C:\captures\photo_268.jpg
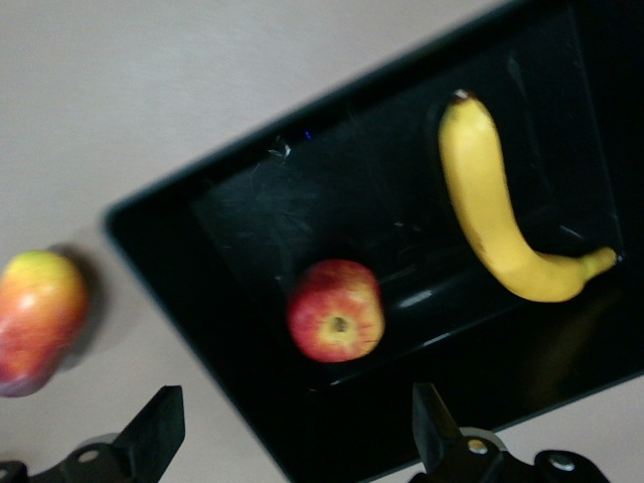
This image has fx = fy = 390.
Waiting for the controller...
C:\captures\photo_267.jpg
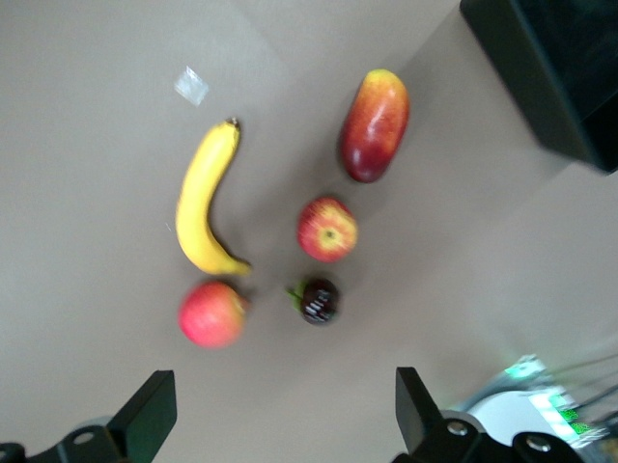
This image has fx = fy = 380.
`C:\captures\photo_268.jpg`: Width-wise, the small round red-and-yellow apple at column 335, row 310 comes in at 6.6 cm.
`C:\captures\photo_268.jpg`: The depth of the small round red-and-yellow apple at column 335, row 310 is 26.4 cm.
